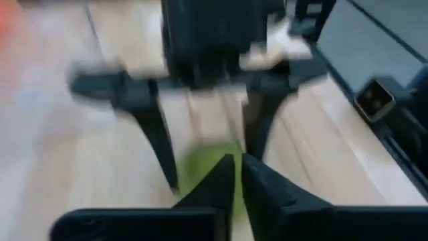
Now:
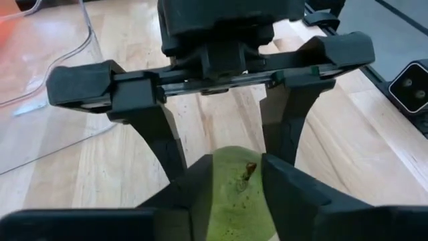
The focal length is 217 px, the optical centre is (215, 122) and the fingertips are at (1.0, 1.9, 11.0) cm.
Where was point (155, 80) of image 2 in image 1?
[153, 87]
